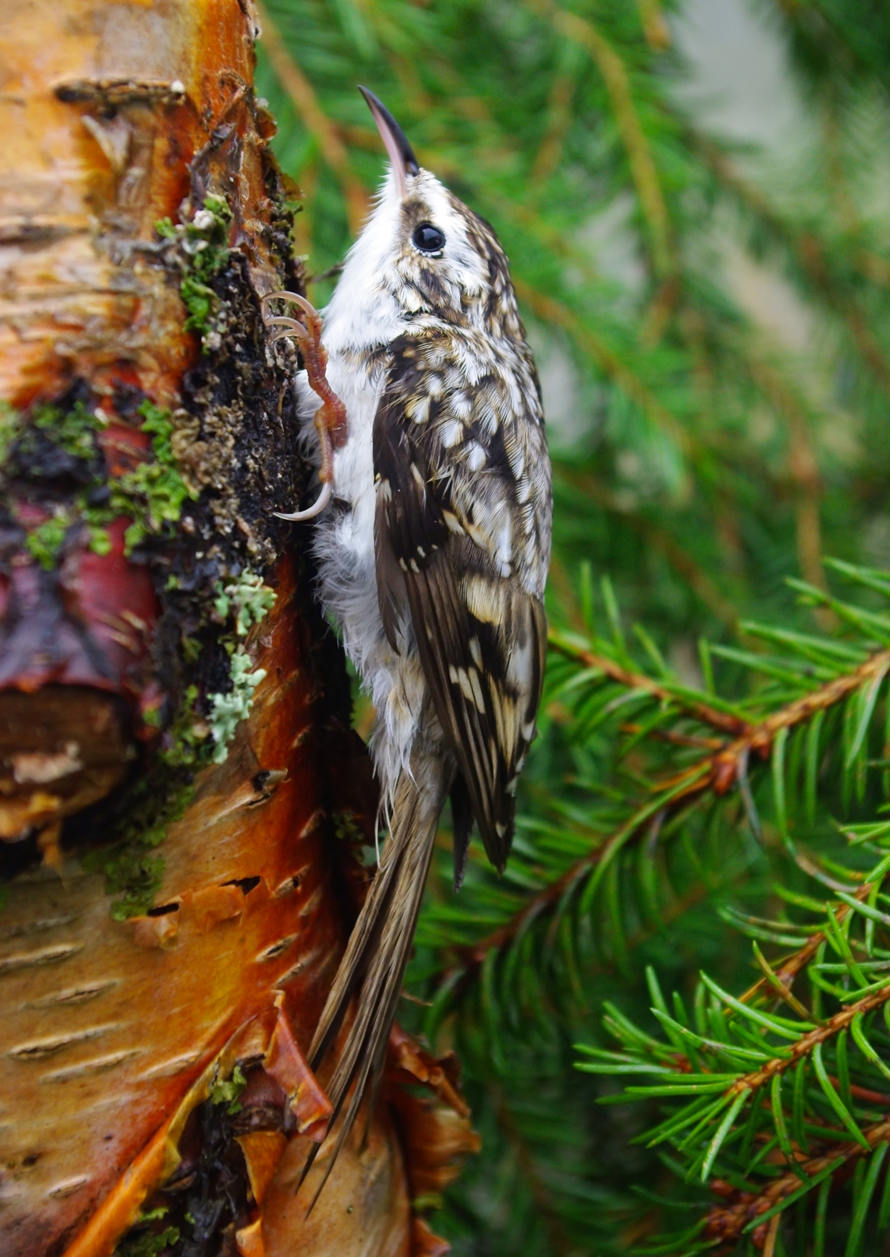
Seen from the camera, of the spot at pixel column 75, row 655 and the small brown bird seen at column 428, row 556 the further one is the small brown bird seen at column 428, row 556.
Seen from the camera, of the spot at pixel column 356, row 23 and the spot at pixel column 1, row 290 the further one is the spot at pixel column 356, row 23.
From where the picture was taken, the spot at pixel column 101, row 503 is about 10.7 cm away.
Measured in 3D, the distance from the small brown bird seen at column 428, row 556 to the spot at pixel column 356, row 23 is 7.3 cm.
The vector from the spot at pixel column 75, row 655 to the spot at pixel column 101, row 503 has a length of 1.2 cm.
